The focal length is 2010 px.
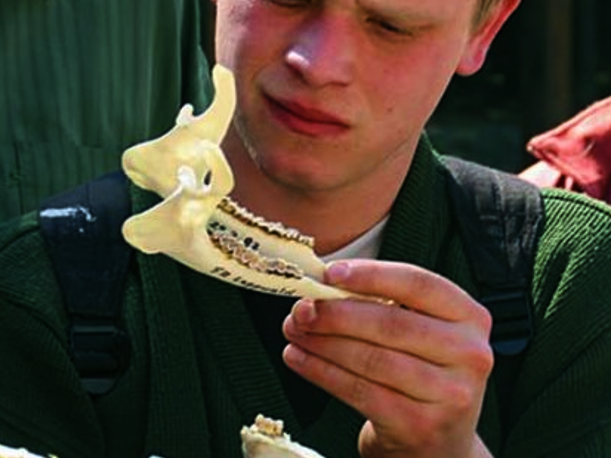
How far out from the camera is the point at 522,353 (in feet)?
8.29

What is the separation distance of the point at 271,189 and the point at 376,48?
276mm

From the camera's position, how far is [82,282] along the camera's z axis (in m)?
2.40

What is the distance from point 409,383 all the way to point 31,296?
0.50 meters

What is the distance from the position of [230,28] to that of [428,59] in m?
0.24

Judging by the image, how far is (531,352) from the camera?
2529mm

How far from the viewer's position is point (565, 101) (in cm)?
1050

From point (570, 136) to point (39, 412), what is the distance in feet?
7.85

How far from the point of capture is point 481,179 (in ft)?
8.92

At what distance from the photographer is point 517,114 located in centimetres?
1227

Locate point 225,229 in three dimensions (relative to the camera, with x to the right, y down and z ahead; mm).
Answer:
(-84, 1, 2108)

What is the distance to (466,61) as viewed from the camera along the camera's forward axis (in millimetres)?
2643

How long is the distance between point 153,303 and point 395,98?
38 cm

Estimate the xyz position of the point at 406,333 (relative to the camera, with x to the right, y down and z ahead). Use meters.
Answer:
(0.11, 0.11, 2.11)

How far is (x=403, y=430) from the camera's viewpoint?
7.21 ft

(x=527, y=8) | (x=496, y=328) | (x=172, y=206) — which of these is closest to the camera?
(x=172, y=206)

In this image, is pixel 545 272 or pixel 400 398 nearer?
pixel 400 398

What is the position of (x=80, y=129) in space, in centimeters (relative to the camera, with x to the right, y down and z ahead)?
(-41, -18, 367)

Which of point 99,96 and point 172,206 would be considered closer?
point 172,206

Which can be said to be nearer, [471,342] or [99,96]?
[471,342]

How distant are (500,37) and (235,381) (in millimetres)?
10068

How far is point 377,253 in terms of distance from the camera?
2611 millimetres

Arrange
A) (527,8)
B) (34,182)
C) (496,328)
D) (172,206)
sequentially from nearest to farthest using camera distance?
(172,206)
(496,328)
(34,182)
(527,8)
